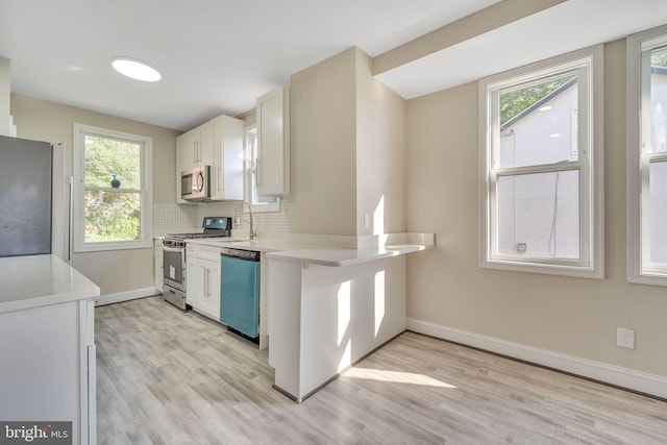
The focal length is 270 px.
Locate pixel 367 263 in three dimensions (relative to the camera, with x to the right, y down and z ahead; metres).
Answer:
(0.29, 0.35, 2.34)

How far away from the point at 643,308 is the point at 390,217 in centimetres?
185

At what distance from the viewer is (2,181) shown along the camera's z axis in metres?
1.86

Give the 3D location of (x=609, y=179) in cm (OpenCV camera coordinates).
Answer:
(196, -30, 193)

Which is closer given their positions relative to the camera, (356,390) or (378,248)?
(356,390)

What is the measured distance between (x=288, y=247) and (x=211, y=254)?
1.08 meters

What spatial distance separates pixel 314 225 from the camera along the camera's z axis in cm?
254

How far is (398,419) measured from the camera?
62.4 inches

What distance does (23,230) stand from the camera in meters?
1.92

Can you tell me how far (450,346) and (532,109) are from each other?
2.19 meters

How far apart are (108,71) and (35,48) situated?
18.8 inches

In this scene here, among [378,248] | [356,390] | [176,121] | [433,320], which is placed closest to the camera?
[356,390]

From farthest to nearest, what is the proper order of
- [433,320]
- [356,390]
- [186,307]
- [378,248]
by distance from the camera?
[186,307]
[433,320]
[378,248]
[356,390]

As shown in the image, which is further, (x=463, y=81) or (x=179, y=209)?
(x=179, y=209)

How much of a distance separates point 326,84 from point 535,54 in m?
1.65

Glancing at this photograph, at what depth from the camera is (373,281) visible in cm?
241

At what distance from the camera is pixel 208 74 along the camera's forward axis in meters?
2.74

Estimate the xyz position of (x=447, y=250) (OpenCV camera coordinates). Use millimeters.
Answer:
(1118, 276, 2660)

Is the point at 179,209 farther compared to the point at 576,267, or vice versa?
the point at 179,209

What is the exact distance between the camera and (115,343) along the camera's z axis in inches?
99.3

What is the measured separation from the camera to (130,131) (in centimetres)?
389

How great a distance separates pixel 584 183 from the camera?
204 centimetres

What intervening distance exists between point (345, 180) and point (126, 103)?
308 cm
